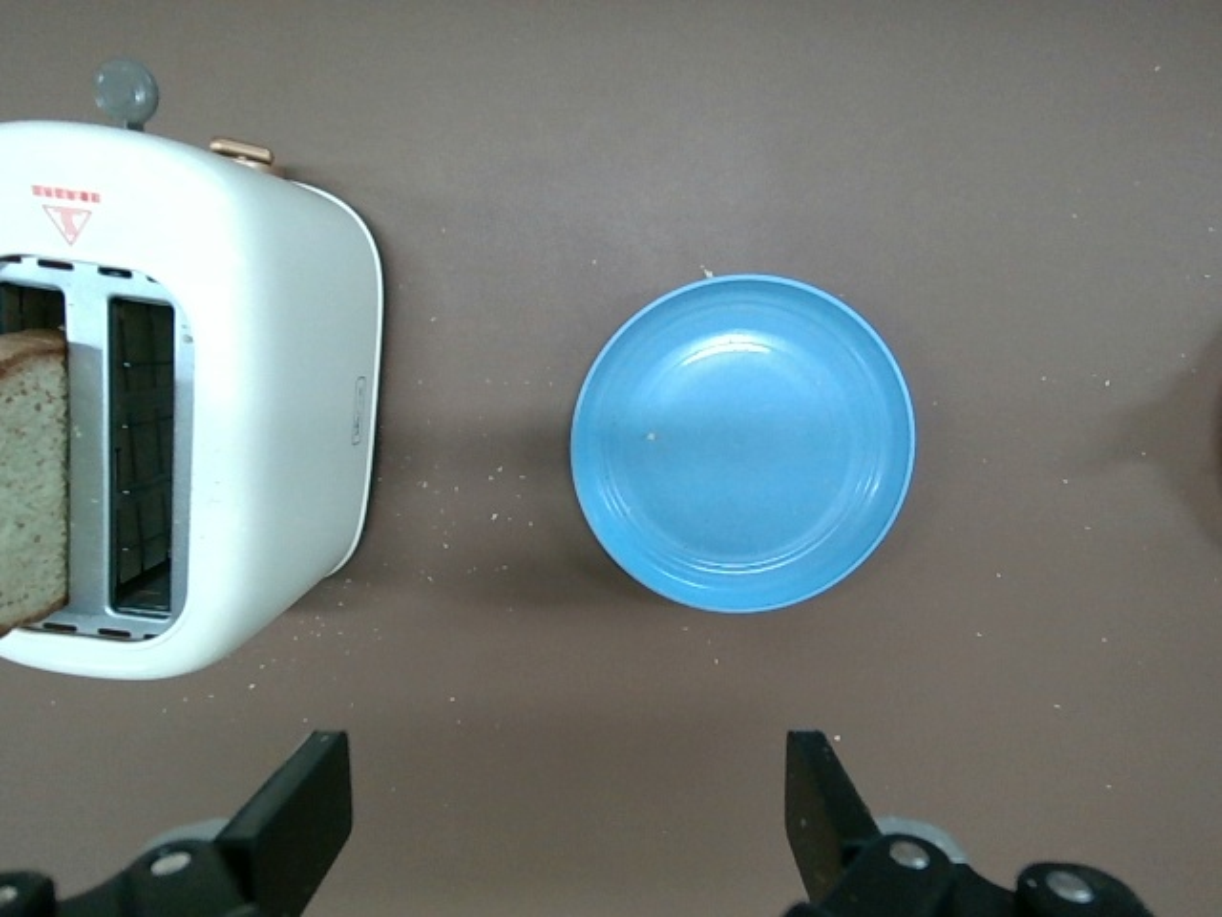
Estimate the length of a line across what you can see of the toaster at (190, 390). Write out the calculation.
Real size: about 20.9 cm
Edge pixels: (190, 148), (190, 669)
Size in the image = 669 - 148 = 521 px
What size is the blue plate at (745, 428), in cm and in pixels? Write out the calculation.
Real size: about 19.8 cm
Edge pixels: (621, 565), (864, 322)
Size in the image = sqrt((864 - 621)^2 + (565 - 322)^2) = 344 px
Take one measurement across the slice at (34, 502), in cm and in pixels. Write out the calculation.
Real size: about 11.2 cm
Edge pixels: (34, 331), (34, 621)
Size in the image = 621 - 331 = 290 px
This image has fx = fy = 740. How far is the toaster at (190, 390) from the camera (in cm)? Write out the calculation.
Depth = focal length * real size / size in the image = 740 * 20.9 / 521 = 29.7 cm
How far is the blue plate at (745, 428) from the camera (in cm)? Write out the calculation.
Depth = focal length * real size / size in the image = 740 * 19.8 / 344 = 42.6 cm
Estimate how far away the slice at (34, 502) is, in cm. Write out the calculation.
Depth = focal length * real size / size in the image = 740 * 11.2 / 290 = 28.6 cm
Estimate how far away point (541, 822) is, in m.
0.504
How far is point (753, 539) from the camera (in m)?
0.455
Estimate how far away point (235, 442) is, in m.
0.288
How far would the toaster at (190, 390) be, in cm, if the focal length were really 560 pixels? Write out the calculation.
Depth = focal length * real size / size in the image = 560 * 20.9 / 521 = 22.5 cm
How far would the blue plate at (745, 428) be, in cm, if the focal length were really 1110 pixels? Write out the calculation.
Depth = focal length * real size / size in the image = 1110 * 19.8 / 344 = 63.9 cm
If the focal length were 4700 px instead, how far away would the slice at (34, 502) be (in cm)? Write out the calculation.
Depth = focal length * real size / size in the image = 4700 * 11.2 / 290 = 181.5 cm
